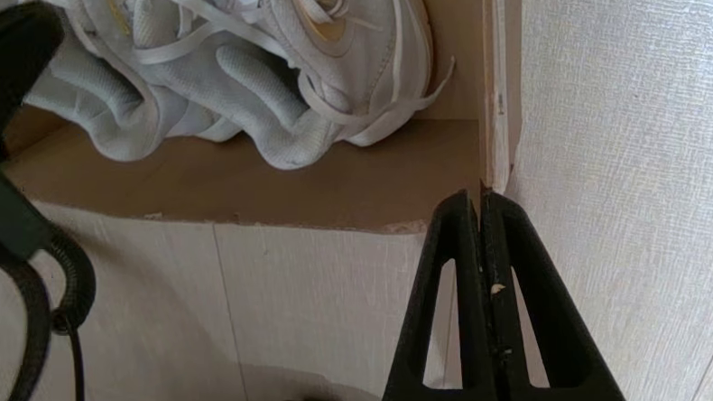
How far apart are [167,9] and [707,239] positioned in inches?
13.53

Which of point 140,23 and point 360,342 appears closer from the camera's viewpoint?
point 140,23

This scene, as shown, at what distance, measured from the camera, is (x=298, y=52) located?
0.257 metres

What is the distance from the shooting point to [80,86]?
0.305 metres

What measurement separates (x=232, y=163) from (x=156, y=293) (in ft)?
0.889

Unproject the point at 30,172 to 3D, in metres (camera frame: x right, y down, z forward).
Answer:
(-0.187, -0.016, 0.362)

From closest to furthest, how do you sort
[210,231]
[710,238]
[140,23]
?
[140,23] → [710,238] → [210,231]

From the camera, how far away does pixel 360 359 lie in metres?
0.522

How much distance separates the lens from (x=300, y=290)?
1.648 feet

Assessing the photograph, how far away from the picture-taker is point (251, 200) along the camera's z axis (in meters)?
0.312

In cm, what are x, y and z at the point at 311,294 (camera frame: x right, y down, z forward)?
(-3.7, 8.1, 50.0)

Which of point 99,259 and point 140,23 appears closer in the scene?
point 140,23

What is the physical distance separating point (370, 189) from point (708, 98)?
0.670 feet

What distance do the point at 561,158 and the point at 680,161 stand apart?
7.2 centimetres

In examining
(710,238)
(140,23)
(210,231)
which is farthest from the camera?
(210,231)

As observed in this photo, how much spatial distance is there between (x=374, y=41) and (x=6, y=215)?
0.173 metres

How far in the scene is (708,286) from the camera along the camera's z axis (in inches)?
14.82

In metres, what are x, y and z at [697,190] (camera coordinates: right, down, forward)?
(0.216, -0.007, 0.347)

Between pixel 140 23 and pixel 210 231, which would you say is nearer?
pixel 140 23

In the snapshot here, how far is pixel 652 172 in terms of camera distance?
0.351 m

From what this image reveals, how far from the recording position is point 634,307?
40.5cm

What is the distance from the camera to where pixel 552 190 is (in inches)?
14.99

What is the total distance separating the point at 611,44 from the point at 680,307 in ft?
0.657
